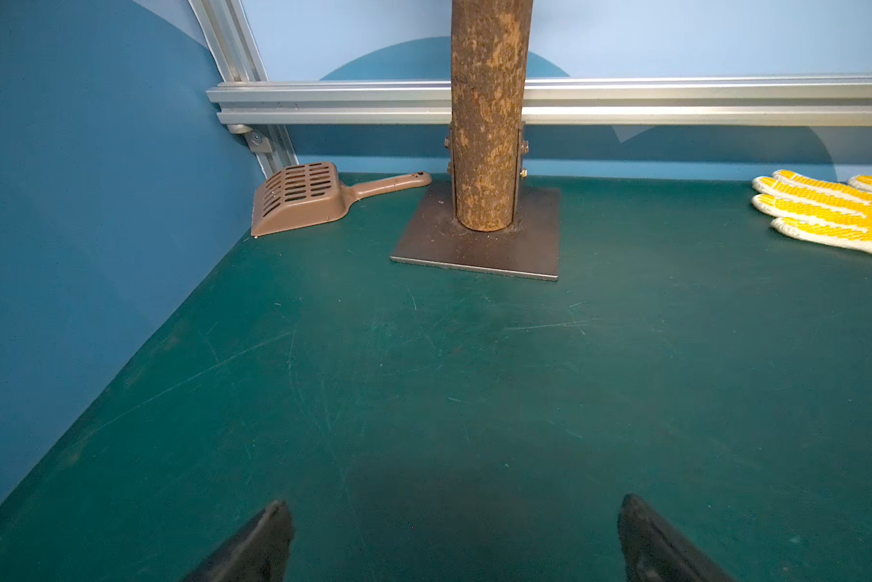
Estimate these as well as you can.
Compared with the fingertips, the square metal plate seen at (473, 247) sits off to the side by 1.5 centimeters right.
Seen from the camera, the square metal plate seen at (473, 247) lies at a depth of 28.7 centimeters.
